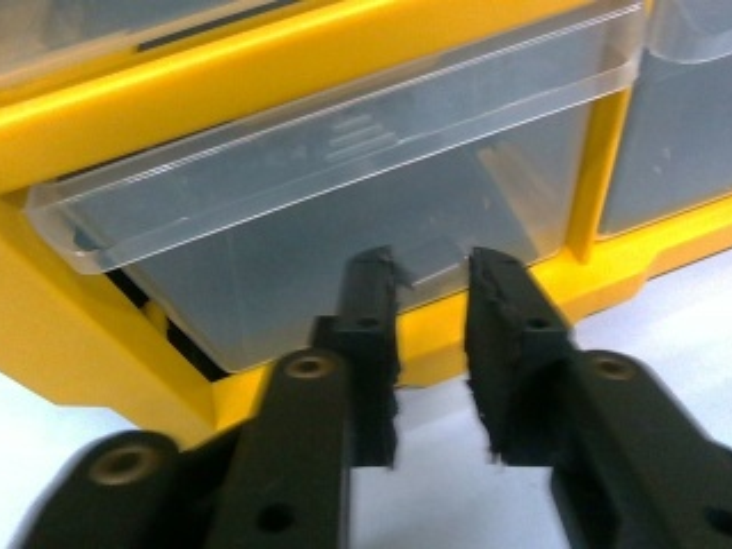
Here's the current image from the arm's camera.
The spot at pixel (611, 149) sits 12cm from the camera.
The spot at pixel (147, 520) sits 5cm from the camera.
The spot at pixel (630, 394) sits 6cm from the camera.
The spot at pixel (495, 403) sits 9cm from the camera.
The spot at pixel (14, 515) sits 16cm from the camera.
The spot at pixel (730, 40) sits 9cm from the camera.
